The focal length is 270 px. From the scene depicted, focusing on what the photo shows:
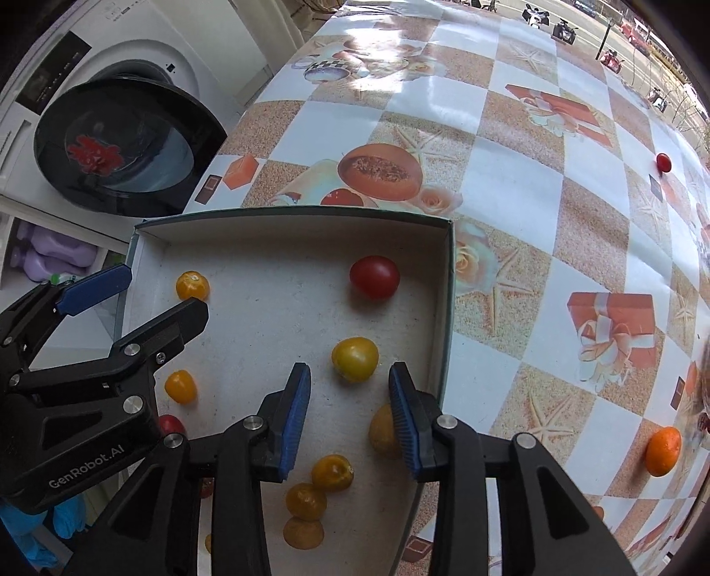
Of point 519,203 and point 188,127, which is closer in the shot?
point 519,203

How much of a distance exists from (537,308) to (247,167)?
0.21 m

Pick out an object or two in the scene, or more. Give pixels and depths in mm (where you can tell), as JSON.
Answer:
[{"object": "small red tomato", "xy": [663, 162]}, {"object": "yellow tomato", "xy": [355, 359], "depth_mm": 122}]

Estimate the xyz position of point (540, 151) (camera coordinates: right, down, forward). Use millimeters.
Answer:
(132, -104, 130)

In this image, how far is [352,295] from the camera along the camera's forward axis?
0.14 metres

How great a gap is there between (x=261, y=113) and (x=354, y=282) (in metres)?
0.18

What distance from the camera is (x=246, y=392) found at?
14.8 centimetres

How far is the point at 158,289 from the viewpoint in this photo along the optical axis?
177 millimetres

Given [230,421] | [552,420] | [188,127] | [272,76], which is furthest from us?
[272,76]

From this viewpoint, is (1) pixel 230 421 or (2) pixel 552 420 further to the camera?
(1) pixel 230 421

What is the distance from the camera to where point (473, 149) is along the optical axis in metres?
0.14

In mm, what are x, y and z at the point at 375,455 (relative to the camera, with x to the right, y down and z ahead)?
(14, 82, 130)

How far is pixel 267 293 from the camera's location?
15.4 cm

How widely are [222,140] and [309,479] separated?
0.48 meters

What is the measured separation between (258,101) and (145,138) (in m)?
0.69

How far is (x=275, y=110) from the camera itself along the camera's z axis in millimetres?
180

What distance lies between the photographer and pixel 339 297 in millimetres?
145

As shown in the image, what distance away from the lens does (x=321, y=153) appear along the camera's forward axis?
163mm
